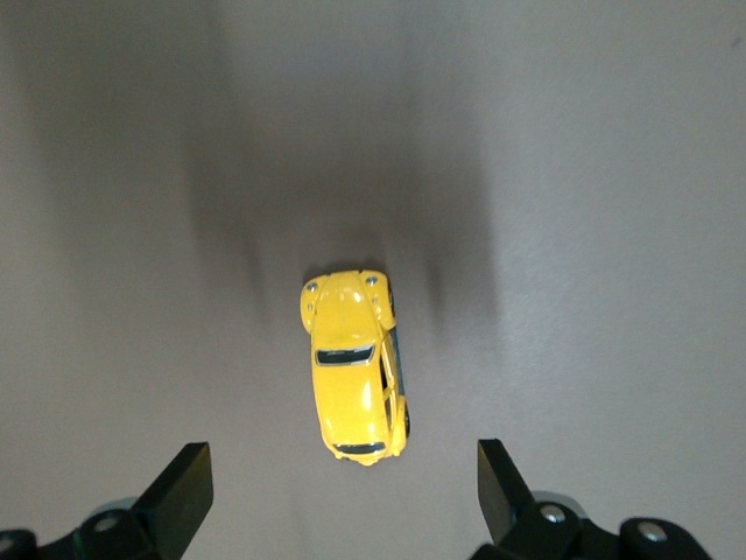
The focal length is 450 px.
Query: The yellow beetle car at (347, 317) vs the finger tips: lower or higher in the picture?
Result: higher
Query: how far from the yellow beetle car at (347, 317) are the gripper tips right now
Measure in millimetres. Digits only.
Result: 59
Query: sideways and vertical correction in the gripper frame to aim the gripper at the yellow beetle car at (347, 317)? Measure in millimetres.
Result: left 1 and up 39
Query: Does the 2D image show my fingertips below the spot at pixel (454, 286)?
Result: yes
